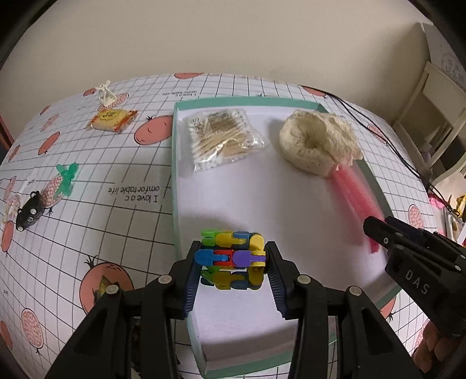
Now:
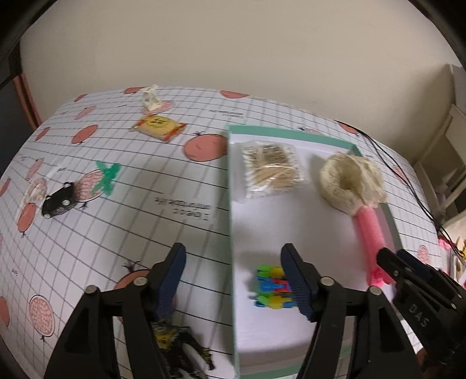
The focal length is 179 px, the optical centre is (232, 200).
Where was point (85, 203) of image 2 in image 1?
[50, 208]
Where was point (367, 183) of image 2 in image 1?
[336, 138]
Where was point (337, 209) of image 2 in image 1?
[305, 171]
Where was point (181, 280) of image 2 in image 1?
[137, 270]
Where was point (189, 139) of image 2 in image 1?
[141, 125]
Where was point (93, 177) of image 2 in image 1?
[56, 182]
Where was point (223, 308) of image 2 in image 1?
hidden
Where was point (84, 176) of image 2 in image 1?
[49, 183]
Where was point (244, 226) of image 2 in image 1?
[193, 202]
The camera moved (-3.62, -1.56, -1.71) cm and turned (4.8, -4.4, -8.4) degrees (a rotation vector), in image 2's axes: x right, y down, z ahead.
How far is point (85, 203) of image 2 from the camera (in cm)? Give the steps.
In image 1: (50, 208)
Lens distortion: too large to triangulate
Depth ≈ 18.7 cm
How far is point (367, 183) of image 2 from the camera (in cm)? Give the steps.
In image 1: (336, 138)
Lens distortion: too large to triangulate
Depth ≈ 18.0 cm
